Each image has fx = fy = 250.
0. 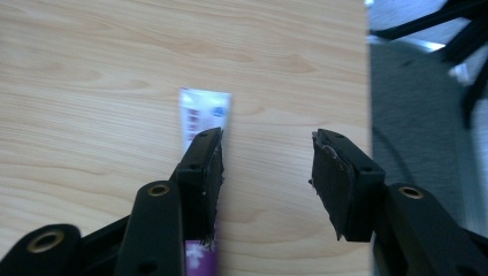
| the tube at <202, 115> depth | 8.8 inches. |
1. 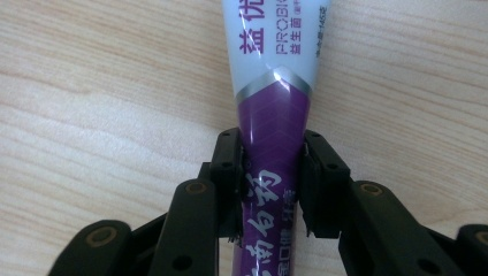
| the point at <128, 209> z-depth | 4.9 inches. |
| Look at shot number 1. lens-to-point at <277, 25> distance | 2.9 inches. |
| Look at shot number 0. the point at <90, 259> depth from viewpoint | 2.4 inches. |
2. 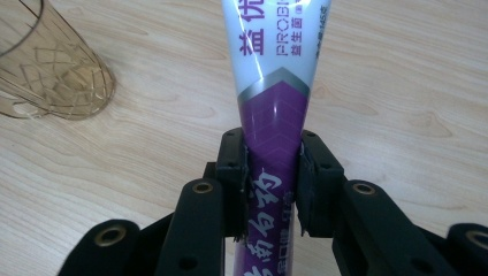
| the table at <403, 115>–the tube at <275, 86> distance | 8.4 inches. |
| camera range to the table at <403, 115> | 9.4 inches. |
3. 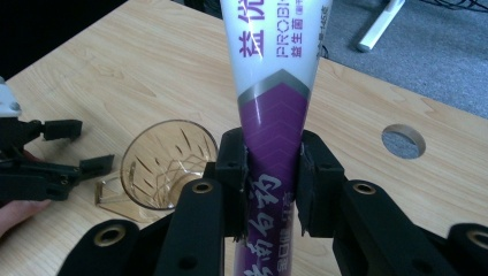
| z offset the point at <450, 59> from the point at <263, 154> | 42.6 inches. |
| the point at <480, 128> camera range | 12.0 inches. |
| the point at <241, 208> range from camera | 3.2 inches. |
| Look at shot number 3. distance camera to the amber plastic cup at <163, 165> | 10.1 inches. |
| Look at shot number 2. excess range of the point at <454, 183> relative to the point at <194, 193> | 5.7 inches. |
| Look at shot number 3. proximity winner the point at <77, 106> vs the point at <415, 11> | The point at <77, 106>. |
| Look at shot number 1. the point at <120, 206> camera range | 4.9 inches. |
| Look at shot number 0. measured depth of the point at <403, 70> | 43.0 inches. |
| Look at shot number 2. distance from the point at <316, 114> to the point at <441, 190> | 4.9 inches. |
